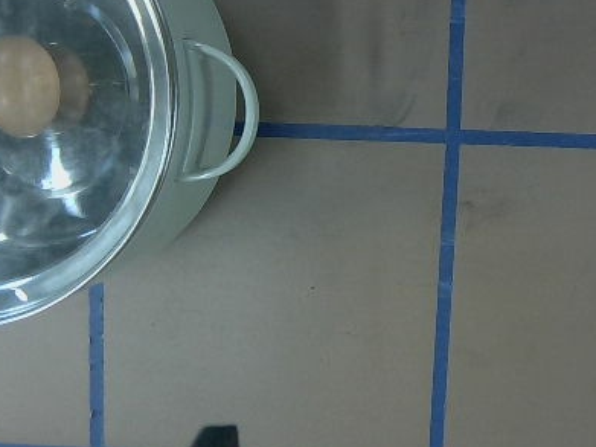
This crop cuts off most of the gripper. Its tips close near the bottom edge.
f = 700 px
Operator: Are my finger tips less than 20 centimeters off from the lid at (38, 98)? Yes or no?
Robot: No
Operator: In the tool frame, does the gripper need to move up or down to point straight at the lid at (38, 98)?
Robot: Up
